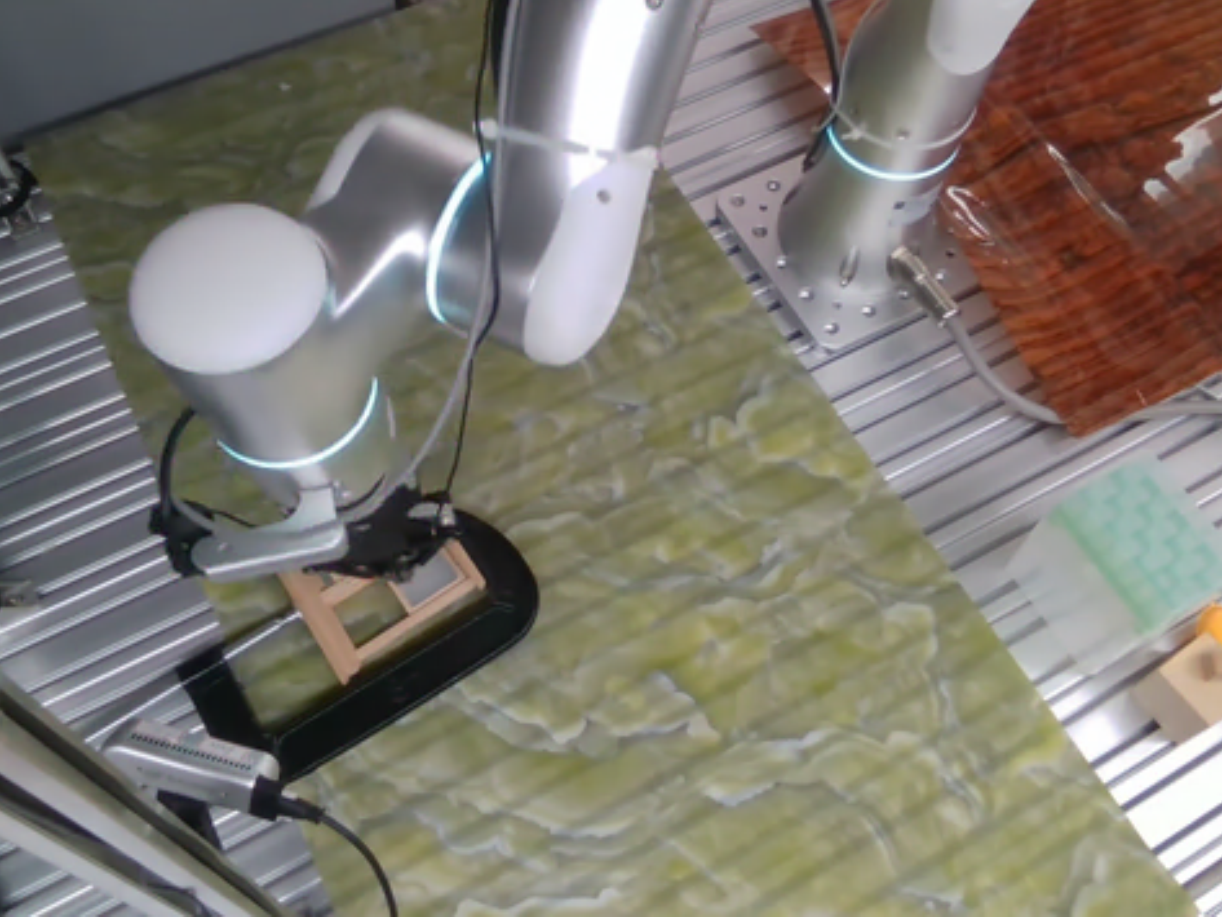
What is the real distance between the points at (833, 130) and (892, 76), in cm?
11.1
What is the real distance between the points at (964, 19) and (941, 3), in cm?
2.5
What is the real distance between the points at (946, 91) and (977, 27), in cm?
7.5
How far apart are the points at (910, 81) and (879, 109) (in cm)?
4.4
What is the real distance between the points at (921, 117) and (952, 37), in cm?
9.6
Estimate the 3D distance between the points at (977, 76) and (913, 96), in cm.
5.5
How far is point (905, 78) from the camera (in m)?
0.985
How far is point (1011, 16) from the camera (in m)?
0.937
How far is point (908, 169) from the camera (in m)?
1.074
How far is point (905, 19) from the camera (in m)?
0.945
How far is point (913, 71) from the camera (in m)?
0.975
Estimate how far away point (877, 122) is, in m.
1.036
